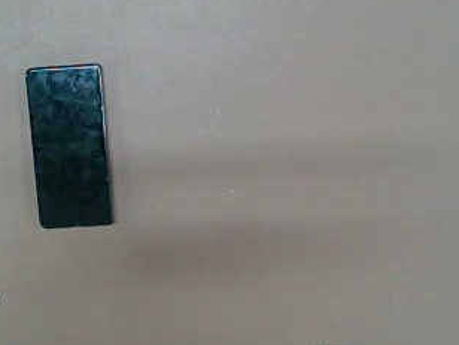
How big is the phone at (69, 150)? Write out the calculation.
Actual size ≈ 15.6 cm
Edge pixels: (62, 66), (77, 225)
Size in the image = √((77 − 62)² + (225 − 66)²) = 160 px
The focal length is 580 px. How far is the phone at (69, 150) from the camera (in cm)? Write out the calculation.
Distance from the camera = focal length × actual size ÷ size in the image = 580 × 15.6 ÷ 160 = 56.5 cm
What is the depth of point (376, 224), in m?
0.587
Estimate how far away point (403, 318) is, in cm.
60.1
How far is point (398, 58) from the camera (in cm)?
56.5
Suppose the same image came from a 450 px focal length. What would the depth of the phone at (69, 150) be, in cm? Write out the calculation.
Distance from the camera = focal length × actual size ÷ size in the image = 450 × 15.6 ÷ 160 = 43.9 cm
